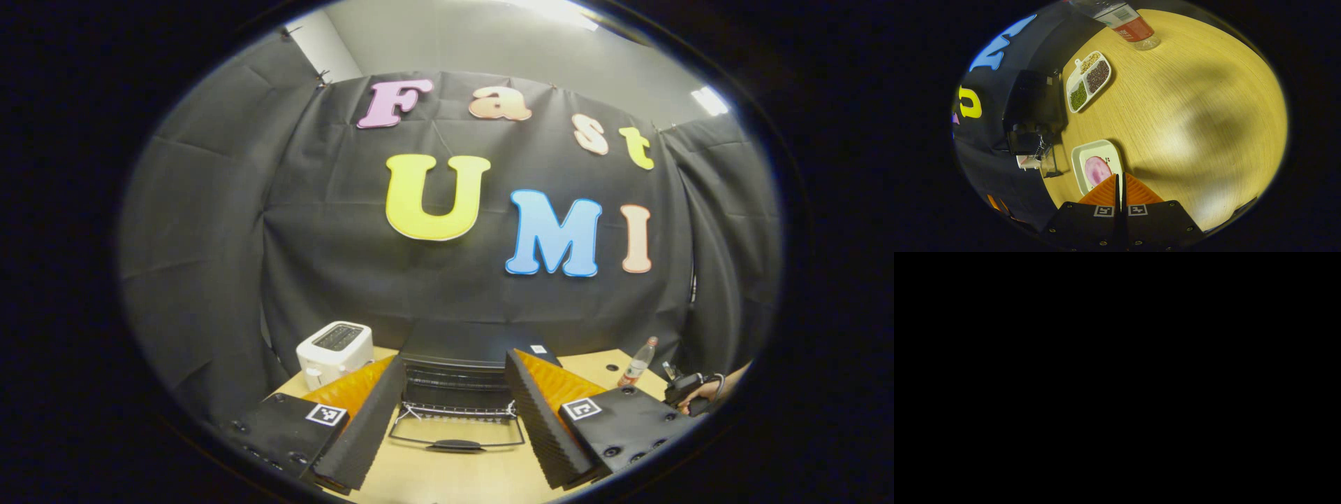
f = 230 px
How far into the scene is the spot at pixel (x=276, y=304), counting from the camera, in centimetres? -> 69.5 centimeters
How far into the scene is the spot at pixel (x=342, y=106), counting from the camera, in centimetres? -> 68.6 centimeters
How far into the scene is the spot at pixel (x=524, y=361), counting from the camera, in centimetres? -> 12.5 centimeters
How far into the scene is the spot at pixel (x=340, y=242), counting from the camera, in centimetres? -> 71.1 centimeters
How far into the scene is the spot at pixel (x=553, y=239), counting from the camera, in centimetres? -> 68.6 centimeters
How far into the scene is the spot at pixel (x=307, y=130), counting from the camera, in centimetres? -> 67.0 centimeters
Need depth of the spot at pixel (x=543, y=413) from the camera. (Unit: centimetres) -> 6.5 centimeters
